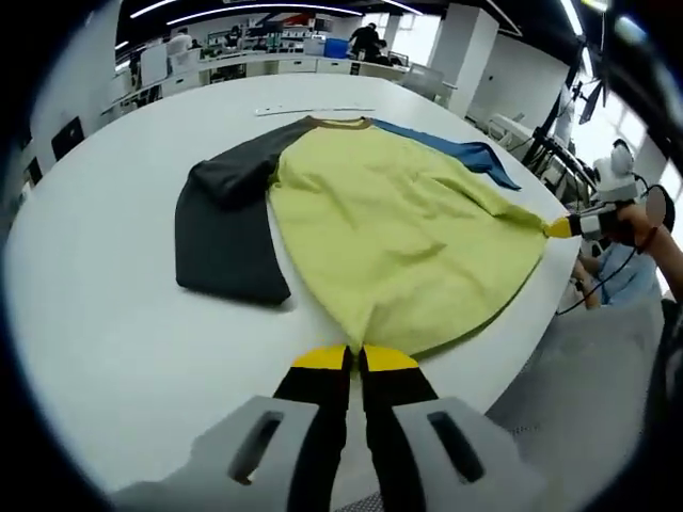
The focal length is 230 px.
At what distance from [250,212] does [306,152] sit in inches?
5.41

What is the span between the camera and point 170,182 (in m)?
0.223

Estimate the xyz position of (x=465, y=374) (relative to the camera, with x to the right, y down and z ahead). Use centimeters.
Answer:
(9.4, 10.3, 14.8)

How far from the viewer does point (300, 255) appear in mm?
187

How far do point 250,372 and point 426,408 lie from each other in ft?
0.400

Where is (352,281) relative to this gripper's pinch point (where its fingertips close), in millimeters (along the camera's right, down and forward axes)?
(3, -27, 46)

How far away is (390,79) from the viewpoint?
2.384 metres

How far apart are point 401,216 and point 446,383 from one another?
164mm

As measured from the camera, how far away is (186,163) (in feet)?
0.823

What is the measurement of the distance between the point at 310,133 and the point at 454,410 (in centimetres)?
38.5

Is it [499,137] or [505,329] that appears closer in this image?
[505,329]

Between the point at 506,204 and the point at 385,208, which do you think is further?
the point at 506,204

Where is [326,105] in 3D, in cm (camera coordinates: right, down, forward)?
(-6.2, -35.2, 46.1)

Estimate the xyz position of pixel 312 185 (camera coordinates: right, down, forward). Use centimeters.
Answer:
(-4.4, -7.2, 23.9)

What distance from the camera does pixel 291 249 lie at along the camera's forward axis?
19.0 cm

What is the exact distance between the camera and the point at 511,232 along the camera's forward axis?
10.33 inches

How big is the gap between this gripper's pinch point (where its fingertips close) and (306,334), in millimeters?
43

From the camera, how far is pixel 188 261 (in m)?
0.160

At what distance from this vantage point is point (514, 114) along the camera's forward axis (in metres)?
3.078

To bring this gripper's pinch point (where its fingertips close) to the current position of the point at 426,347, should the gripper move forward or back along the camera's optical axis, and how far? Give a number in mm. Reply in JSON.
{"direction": "forward", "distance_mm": 25}

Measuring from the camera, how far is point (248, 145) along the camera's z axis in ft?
0.952

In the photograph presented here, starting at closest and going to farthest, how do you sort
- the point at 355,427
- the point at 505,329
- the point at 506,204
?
the point at 355,427
the point at 505,329
the point at 506,204

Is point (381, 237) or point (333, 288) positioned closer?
point (333, 288)

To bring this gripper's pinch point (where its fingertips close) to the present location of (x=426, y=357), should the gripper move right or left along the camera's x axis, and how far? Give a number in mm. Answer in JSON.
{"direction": "right", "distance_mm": 60}

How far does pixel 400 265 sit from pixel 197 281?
17.0 cm

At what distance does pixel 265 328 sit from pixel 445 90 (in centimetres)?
348.6

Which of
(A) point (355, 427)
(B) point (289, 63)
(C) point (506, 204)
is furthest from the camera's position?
(B) point (289, 63)
